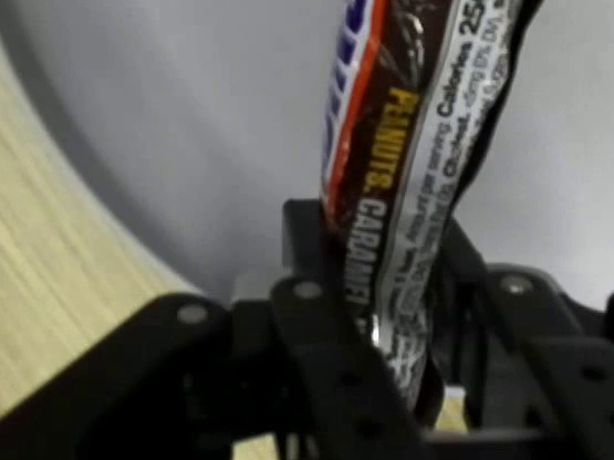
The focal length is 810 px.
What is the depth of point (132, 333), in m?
0.115
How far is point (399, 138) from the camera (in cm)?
13.0
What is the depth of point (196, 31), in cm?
19.9
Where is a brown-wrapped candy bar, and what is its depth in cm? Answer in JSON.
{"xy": [436, 19], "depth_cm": 12.0}
